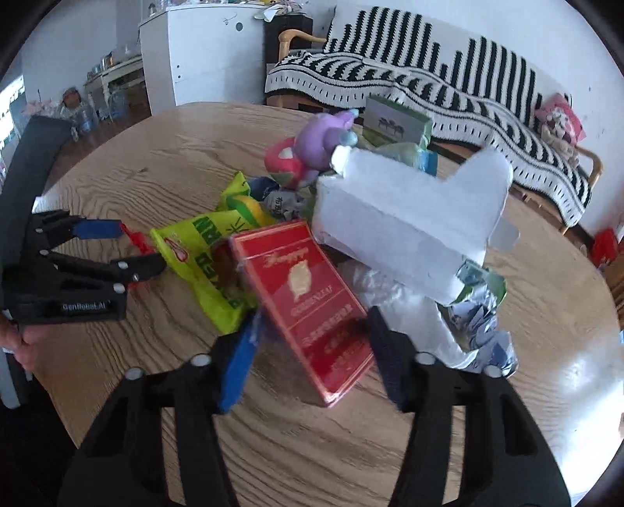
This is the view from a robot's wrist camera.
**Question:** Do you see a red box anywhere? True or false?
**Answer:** True.

